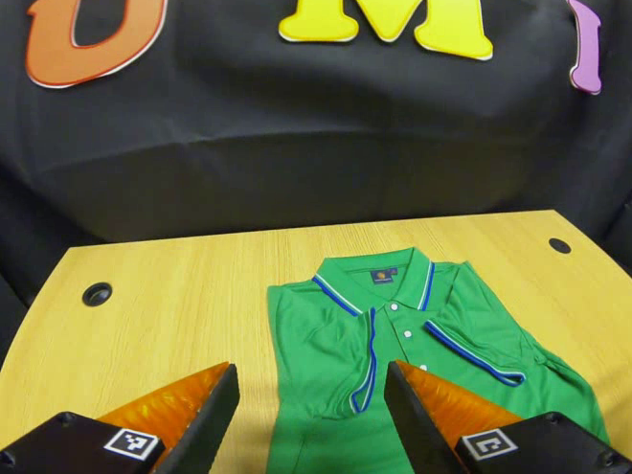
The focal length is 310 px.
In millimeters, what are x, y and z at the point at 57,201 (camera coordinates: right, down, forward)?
(-457, -78, 397)

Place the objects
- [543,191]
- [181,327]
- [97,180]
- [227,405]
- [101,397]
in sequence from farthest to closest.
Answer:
1. [543,191]
2. [97,180]
3. [181,327]
4. [101,397]
5. [227,405]

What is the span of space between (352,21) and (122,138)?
38.2 centimetres

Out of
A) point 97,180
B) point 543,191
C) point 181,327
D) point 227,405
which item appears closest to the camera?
point 227,405

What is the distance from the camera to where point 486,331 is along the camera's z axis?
30.6cm

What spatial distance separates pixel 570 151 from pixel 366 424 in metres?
0.683

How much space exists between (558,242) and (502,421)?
0.568 meters

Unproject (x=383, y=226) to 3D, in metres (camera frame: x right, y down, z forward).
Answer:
(0.119, -0.022, 0.531)

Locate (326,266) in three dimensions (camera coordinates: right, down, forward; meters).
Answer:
(0.014, 0.047, 0.425)

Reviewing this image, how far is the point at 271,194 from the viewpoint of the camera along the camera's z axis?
1.563 feet

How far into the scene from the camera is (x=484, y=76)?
1.254 ft

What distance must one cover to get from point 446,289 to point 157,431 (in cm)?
39.0

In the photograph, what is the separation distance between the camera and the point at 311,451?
20.2 centimetres

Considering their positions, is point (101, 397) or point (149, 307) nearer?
point (101, 397)

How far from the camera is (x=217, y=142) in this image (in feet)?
1.333

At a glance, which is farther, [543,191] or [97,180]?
[543,191]

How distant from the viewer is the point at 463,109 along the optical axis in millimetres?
417

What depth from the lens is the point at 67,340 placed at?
284 mm

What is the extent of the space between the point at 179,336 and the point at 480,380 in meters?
0.340

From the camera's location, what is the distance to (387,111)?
40.9 centimetres

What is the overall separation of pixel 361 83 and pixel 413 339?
0.384m

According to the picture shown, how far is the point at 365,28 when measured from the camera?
1.095 feet
